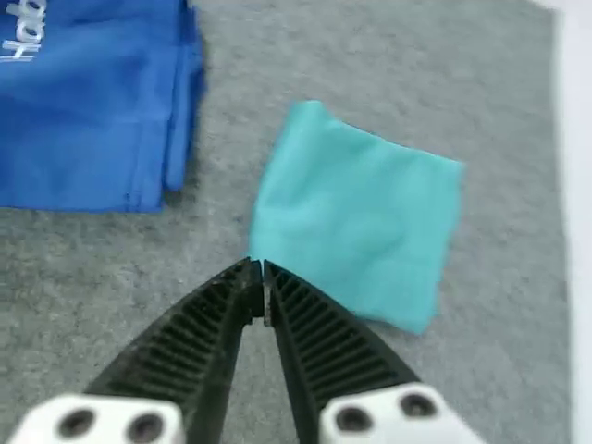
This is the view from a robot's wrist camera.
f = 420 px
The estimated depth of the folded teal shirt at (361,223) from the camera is 330 millimeters.
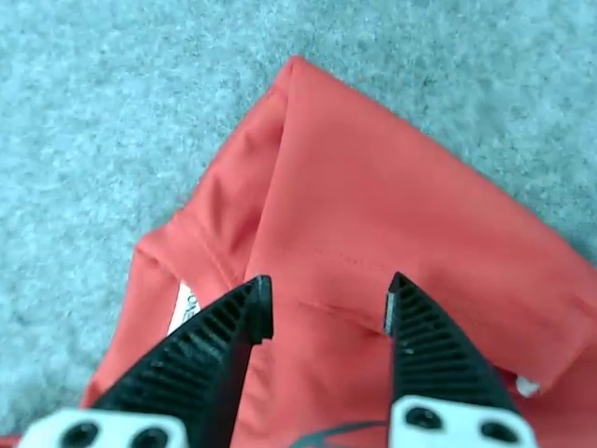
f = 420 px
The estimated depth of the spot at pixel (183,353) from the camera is 96 millimeters.
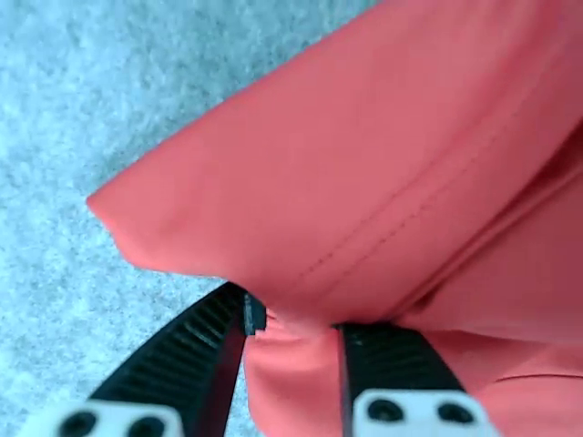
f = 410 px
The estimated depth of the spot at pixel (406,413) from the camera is 74 millimeters.
